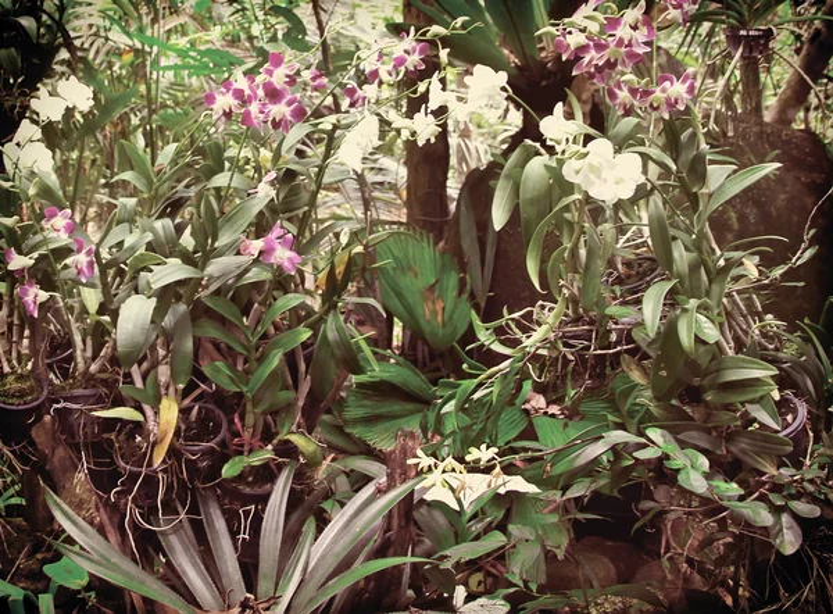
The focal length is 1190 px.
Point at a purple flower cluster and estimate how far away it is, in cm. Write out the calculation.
Pixel: (264, 96)
Edges: (208, 107), (325, 82)
Apparent size = sqrt((325 - 208)^2 + (107 - 82)^2) = 120 px
Real size: about 22.2 cm
Distance from the camera = focal length * real size / apparent size = 1190 * 22.2 / 120 = 220.2 cm
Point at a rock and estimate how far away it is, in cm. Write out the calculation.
Pixel: (617, 556)
Edges: (582, 539), (640, 567)
Apparent size = sqrt((640 - 582)^2 + (567 - 539)^2) = 64 px
Real size: about 14.2 cm
Distance from the camera = focal length * real size / apparent size = 1190 * 14.2 / 64 = 264.0 cm
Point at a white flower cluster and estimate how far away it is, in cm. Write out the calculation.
Pixel: (465, 482)
Edges: (408, 463), (540, 491)
Apparent size = sqrt((540 - 408)^2 + (491 - 463)^2) = 135 px
Real size: about 23.8 cm
Distance from the camera = focal length * real size / apparent size = 1190 * 23.8 / 135 = 209.8 cm
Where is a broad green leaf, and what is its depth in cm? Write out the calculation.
Pixel: (274, 534)
Edges: (261, 598), (290, 461)
Apparent size = sqrt((290 - 261)^2 + (598 - 461)^2) = 140 px
Real size: about 25.9 cm
Distance from the camera = focal length * real size / apparent size = 1190 * 25.9 / 140 = 220.2 cm
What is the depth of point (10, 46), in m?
2.591
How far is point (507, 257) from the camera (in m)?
2.837
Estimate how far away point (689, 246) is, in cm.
222.7
